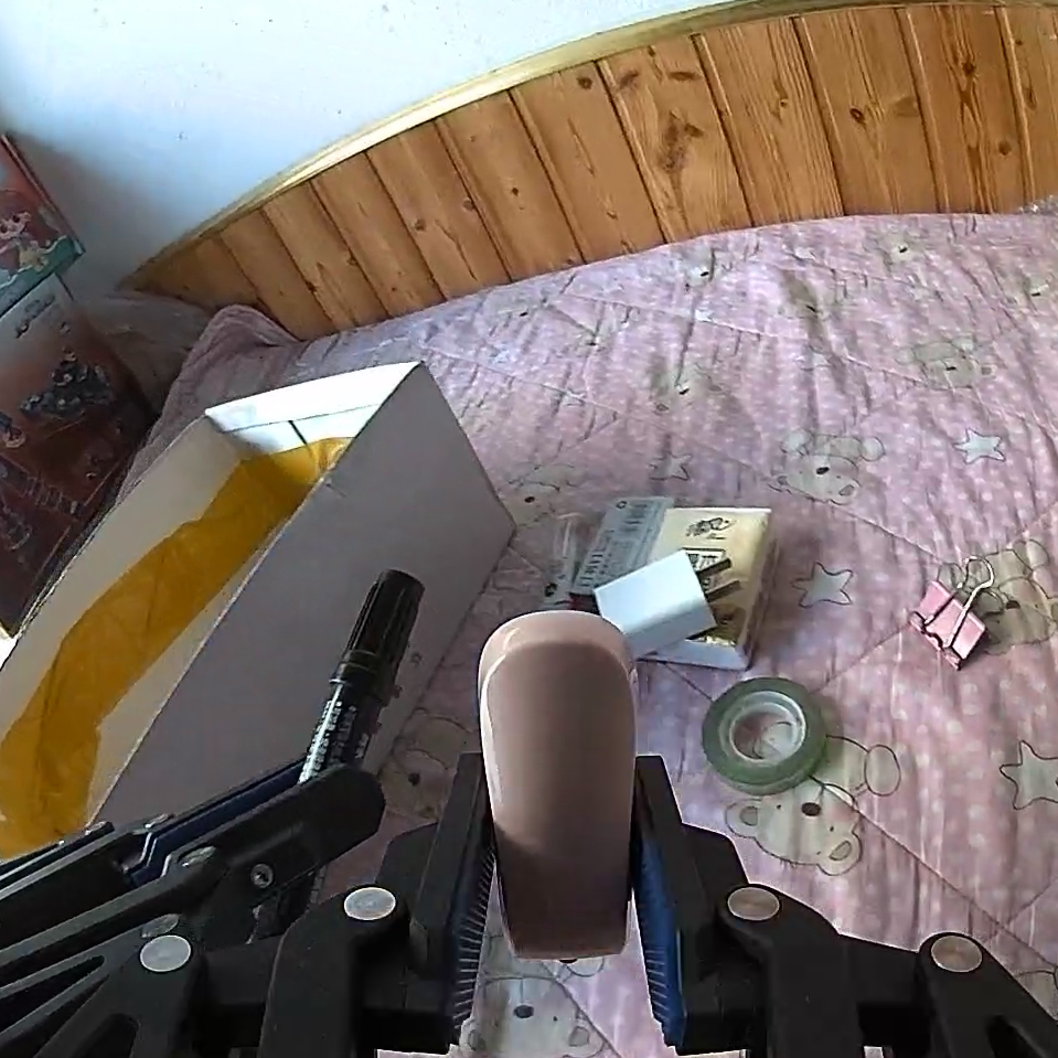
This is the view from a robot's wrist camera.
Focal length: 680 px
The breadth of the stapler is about 0.022 meters.
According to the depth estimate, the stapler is 0.098 meters from the camera.
